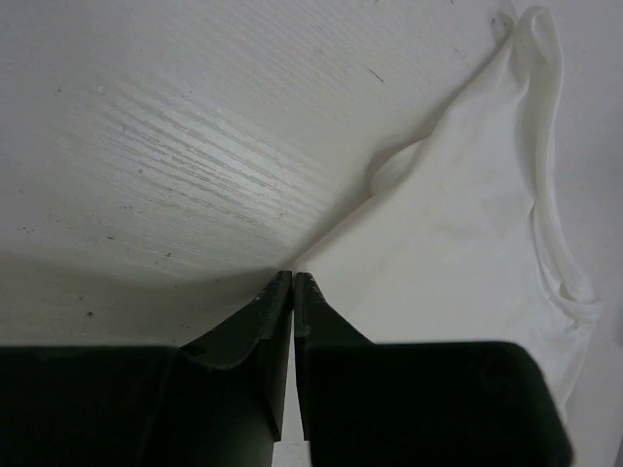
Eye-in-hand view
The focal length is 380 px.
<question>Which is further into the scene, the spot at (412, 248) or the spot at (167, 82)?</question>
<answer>the spot at (412, 248)</answer>
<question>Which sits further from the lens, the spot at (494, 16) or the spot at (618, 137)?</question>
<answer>the spot at (618, 137)</answer>
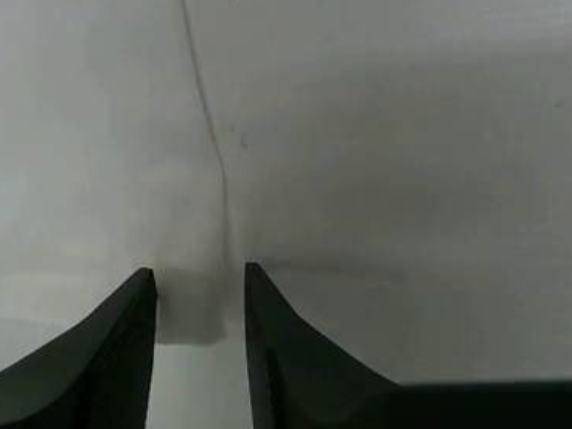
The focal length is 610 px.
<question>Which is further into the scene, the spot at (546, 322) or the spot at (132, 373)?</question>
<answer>the spot at (546, 322)</answer>
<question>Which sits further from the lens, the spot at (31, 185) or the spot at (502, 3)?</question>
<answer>the spot at (31, 185)</answer>
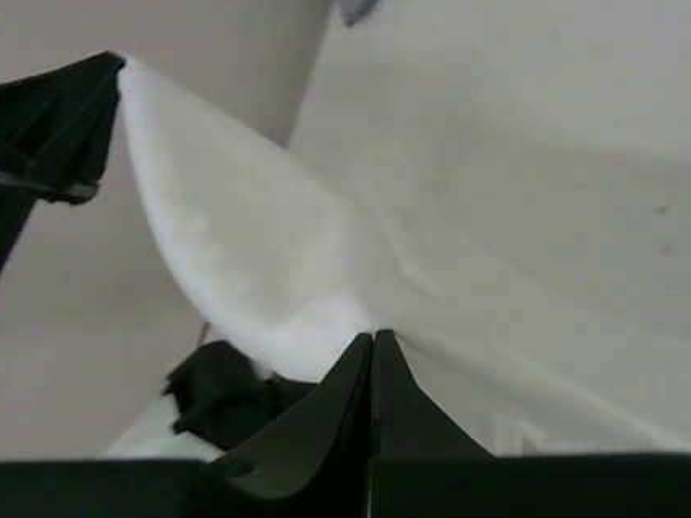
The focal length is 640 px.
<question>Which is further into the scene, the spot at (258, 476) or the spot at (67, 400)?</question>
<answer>the spot at (67, 400)</answer>
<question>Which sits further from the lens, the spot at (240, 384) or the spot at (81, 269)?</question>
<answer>the spot at (81, 269)</answer>
